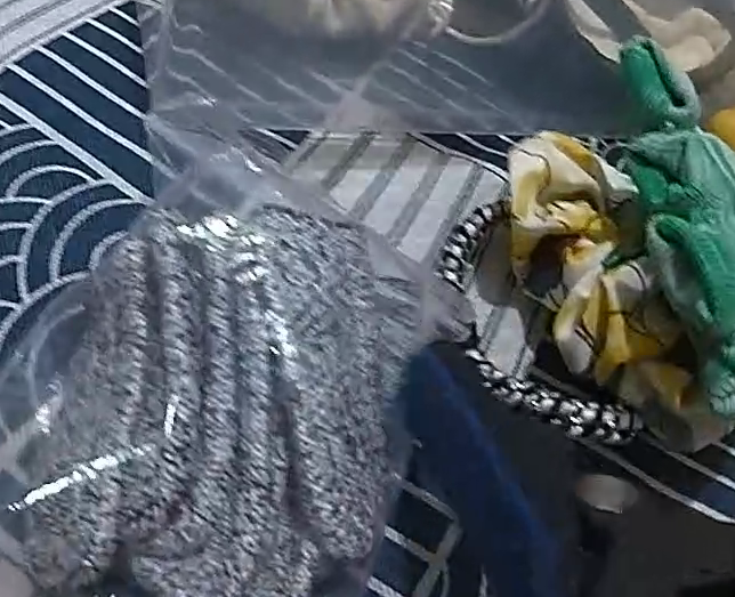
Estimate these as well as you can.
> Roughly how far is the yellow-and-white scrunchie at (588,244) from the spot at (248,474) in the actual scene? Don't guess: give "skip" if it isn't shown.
9.0 cm
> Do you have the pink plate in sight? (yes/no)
no
